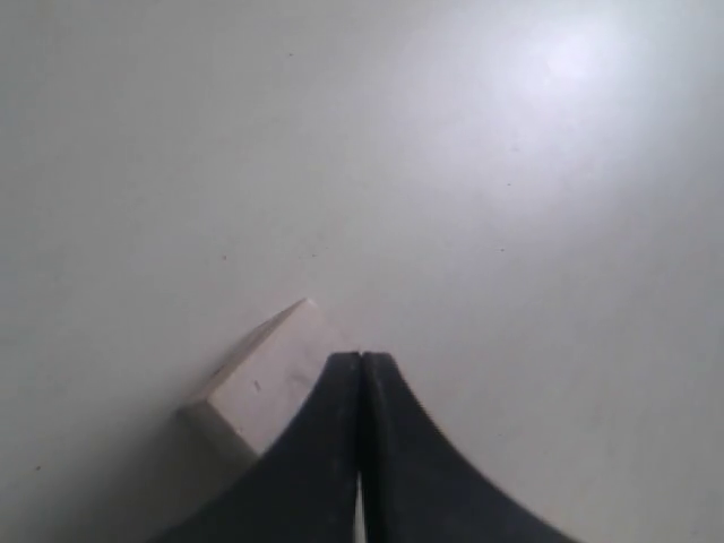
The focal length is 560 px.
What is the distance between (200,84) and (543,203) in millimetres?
181

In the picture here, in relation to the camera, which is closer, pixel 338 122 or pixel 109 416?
pixel 109 416

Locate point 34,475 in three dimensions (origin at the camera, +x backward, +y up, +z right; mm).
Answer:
(-153, -62, -89)

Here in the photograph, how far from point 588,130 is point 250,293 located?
0.792 ft

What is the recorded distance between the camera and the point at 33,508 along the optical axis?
0.150 metres

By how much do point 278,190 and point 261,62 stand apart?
0.060 meters

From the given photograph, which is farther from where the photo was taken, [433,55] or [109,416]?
[433,55]

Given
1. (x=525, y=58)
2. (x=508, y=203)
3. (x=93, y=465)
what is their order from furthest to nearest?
(x=525, y=58)
(x=508, y=203)
(x=93, y=465)

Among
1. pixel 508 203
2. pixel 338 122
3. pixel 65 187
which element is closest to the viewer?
pixel 65 187

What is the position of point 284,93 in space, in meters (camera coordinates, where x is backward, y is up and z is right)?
(-0.239, 0.066, -0.032)

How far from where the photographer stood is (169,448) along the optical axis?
17.1 cm

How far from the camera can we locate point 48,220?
0.177m

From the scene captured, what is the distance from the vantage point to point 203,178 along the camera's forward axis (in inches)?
8.16

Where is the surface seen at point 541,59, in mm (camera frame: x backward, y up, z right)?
(-340, 114, 110)

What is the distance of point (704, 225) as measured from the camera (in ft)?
1.200

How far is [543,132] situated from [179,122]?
203 millimetres

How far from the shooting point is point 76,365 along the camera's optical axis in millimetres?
167

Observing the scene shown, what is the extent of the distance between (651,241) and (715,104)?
0.593ft

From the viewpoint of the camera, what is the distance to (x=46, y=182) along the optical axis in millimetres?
180

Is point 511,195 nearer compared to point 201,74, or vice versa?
point 201,74

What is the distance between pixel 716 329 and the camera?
1.088ft

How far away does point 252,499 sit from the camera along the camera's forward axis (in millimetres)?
66

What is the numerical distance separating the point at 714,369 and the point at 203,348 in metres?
0.286
